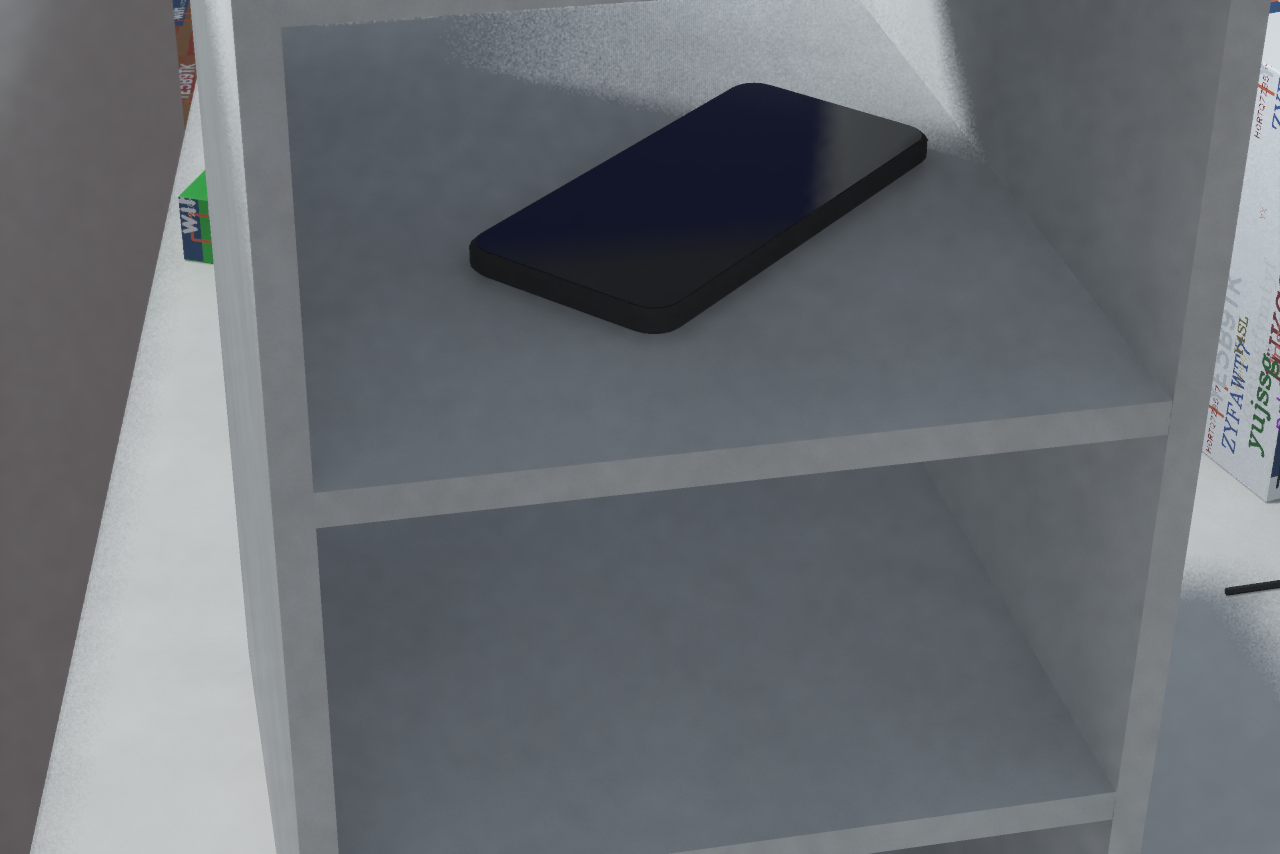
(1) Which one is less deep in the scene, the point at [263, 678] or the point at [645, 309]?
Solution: point at [645, 309]
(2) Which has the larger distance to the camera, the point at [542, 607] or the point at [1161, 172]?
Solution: point at [542, 607]
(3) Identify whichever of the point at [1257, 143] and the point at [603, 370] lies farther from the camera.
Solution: point at [1257, 143]
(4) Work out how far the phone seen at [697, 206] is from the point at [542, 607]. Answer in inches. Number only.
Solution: 5.9
